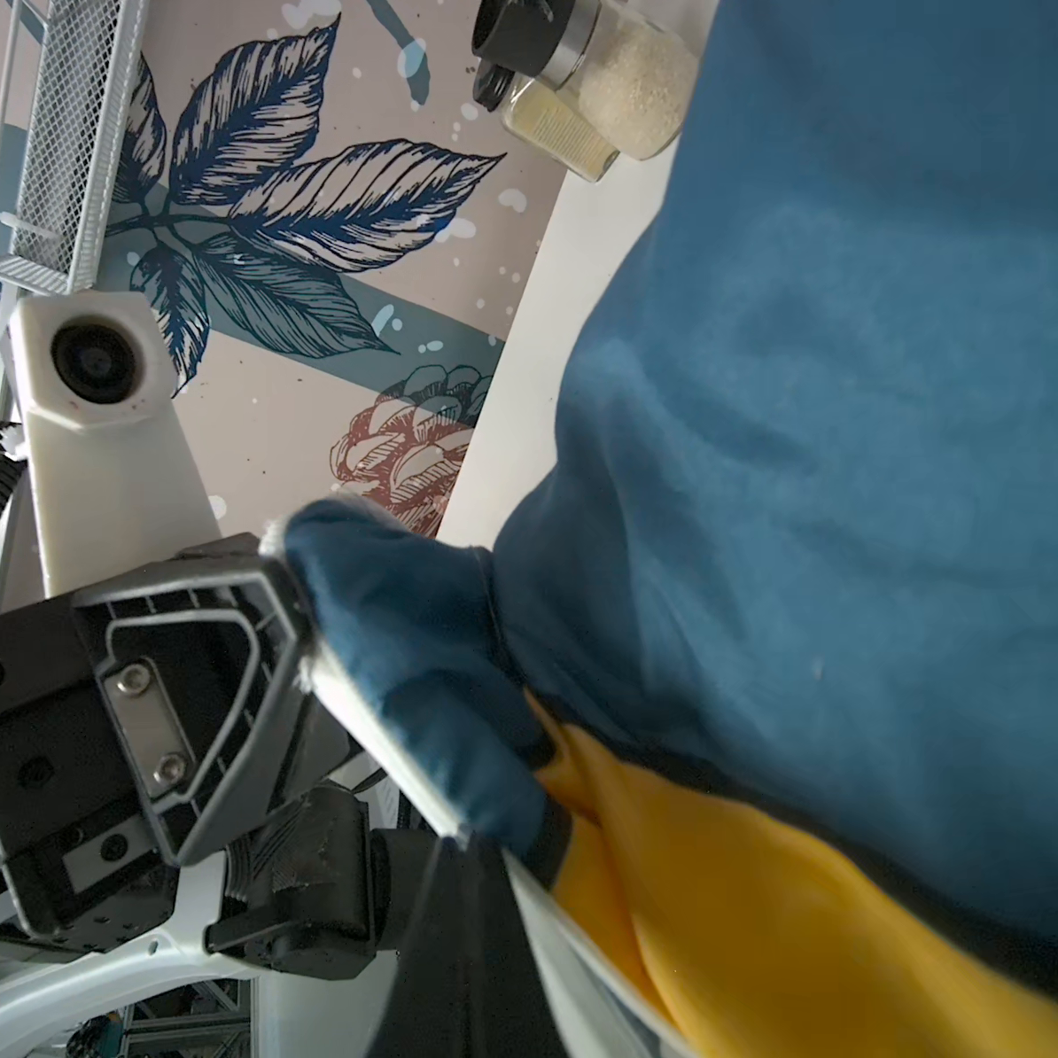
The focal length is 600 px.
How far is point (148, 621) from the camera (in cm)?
12.3
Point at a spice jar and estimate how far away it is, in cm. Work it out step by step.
Position in the image: (544, 123)
Endpoints: (477, 72), (609, 166)
Apparent size = √((609 - 477)² + (166 - 72)²) = 162 px
True size ≈ 11.0 cm
Depth = focal length × true size / apparent size = 600 × 11.0 / 162 = 40.7 cm
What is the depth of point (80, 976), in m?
0.288
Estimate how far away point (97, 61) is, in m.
0.406
